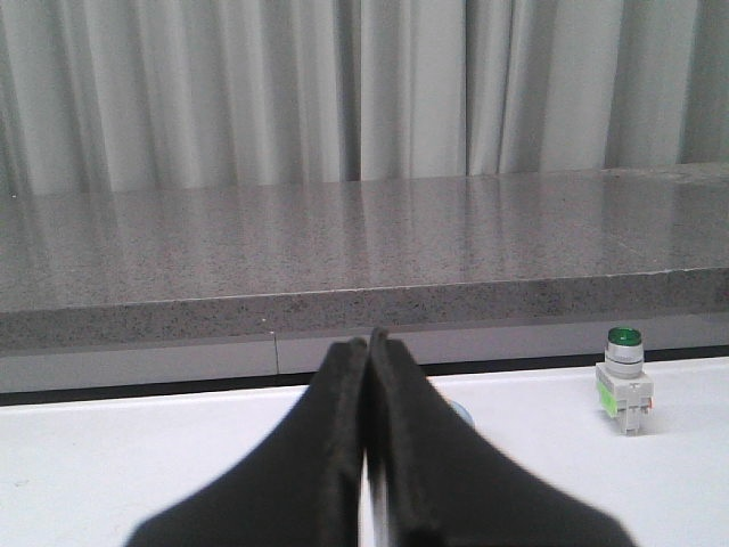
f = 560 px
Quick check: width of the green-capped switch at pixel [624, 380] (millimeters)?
40 mm
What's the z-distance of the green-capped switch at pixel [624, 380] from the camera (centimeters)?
43.5 cm
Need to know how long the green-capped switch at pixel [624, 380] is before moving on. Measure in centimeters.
8.3 cm
